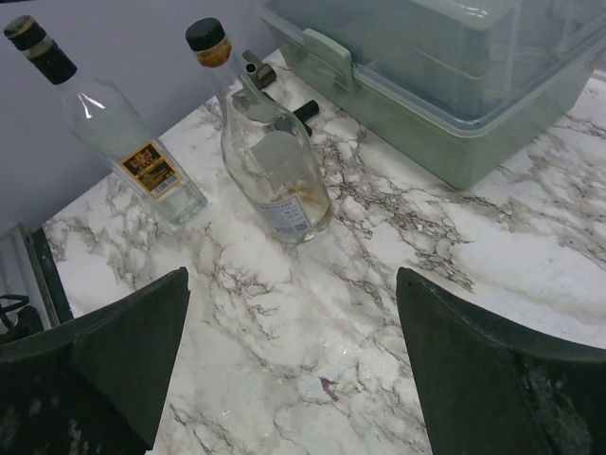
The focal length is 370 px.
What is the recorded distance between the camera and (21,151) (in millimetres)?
570

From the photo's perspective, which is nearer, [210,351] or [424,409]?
[424,409]

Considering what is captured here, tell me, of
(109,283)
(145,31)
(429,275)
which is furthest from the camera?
(145,31)

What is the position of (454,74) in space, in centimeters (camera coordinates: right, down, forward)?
(13.2, -13.8, 32.7)

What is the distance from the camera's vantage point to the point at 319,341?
1.260 feet

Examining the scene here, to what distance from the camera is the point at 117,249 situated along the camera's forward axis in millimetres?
538

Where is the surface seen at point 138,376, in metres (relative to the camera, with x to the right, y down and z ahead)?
(-0.048, 0.042, 0.105)

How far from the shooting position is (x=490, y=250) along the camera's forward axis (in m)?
0.38

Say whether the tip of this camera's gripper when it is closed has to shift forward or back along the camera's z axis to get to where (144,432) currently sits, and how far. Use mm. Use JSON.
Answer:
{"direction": "back", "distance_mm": 41}

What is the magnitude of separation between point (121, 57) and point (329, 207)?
429 mm

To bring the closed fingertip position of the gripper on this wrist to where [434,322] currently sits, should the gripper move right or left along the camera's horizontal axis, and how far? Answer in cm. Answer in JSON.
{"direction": "right", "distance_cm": 4.2}

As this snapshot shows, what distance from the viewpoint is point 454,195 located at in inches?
16.91

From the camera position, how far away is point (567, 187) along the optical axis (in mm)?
397

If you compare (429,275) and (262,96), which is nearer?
(262,96)

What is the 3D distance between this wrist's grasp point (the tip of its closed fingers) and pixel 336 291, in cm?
26.6

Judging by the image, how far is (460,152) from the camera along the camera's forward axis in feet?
1.19

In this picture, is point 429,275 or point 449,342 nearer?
point 449,342

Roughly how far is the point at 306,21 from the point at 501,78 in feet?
0.89

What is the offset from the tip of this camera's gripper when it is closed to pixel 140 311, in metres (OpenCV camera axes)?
(-0.042, 0.004, -0.043)

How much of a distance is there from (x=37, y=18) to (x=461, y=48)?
545 mm

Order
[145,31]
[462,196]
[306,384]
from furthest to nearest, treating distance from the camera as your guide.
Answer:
[145,31] → [462,196] → [306,384]

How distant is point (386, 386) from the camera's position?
13.55 inches

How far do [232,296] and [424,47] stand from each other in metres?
0.33

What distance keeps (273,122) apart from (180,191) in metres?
0.22

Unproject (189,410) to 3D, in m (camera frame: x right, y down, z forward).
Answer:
(-0.121, 0.188, 0.383)

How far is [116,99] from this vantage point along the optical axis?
388 millimetres

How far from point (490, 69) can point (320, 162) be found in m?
0.25
